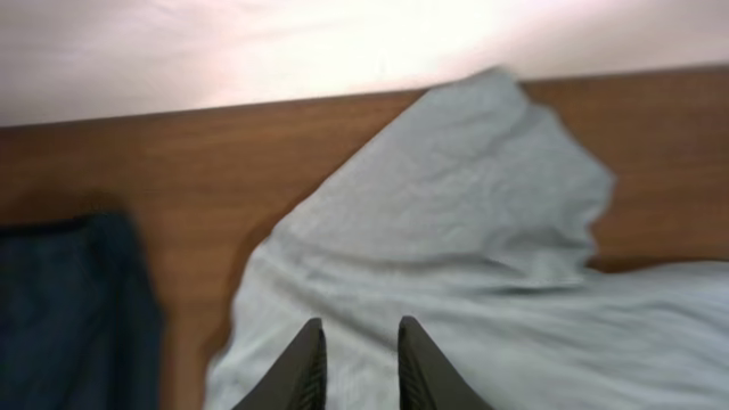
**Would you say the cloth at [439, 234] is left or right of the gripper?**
right

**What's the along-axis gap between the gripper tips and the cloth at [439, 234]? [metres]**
0.171

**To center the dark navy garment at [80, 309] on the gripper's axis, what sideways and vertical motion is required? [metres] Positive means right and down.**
(-0.182, 0.091)

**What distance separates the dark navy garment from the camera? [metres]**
0.235

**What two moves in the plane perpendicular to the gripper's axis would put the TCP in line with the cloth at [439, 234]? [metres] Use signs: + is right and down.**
(0.056, 0.070)

